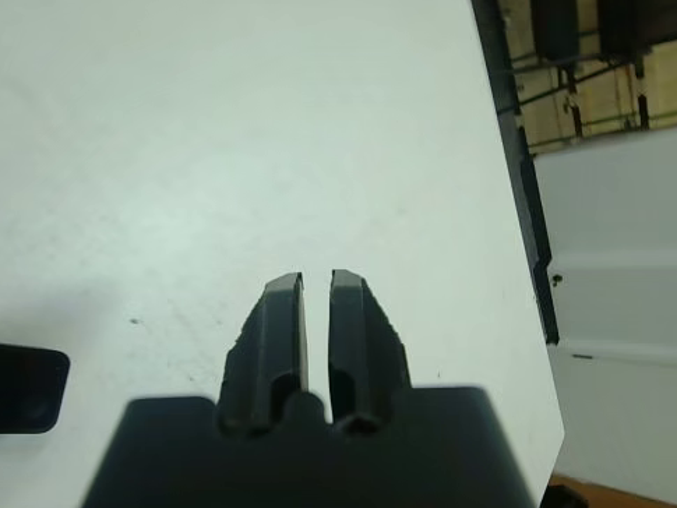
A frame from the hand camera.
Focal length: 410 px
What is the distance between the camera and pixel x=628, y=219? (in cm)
228.4 cm from the camera.
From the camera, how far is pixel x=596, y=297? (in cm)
About 249.7 cm.
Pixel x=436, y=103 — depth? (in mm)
362 mm from the camera.
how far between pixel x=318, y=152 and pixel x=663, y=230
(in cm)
The distance is about 255.6 cm.
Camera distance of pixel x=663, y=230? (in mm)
The depth is 2200 mm.
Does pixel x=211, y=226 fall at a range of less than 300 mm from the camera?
yes
